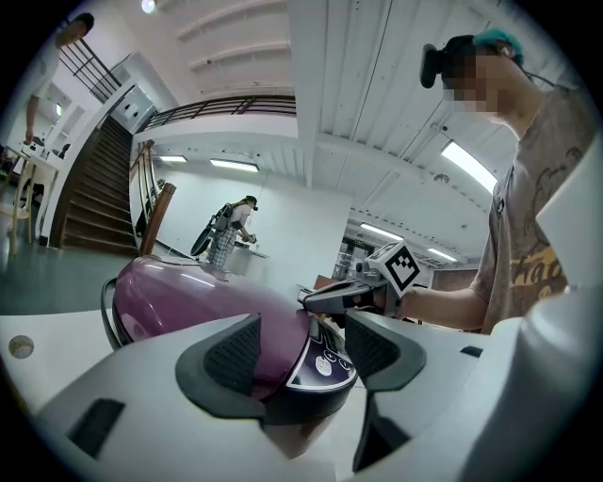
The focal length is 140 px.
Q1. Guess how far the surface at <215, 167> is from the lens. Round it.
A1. about 3.2 metres

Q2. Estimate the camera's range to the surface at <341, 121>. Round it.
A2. about 1.5 metres

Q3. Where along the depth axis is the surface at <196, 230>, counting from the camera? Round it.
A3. about 2.9 metres

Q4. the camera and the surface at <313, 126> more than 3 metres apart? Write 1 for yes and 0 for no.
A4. 0

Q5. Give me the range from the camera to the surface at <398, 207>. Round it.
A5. about 2.8 metres

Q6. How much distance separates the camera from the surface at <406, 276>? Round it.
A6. about 0.2 metres

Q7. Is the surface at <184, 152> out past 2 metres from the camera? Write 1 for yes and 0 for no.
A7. 1

